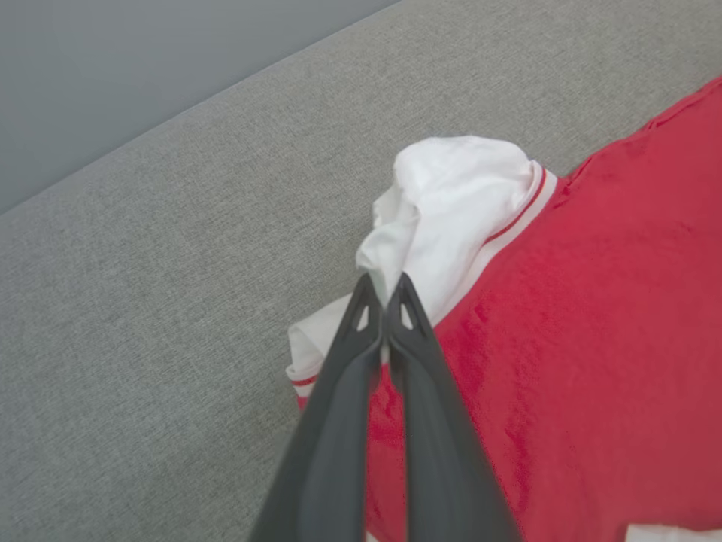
How far into the scene is point 20,113, counting from the camera?

I'd estimate 36.1 cm.

Need the farther of point 663,430 and point 370,295 from the camera.

Point 663,430.

Give me the depth of point 21,412.

It's roughly 17.5 cm from the lens.

Looking at this photo, is point 515,394 farther from the camera than point 406,358?

Yes

At what distance from the camera does point 491,369 appear?

16.9 cm.

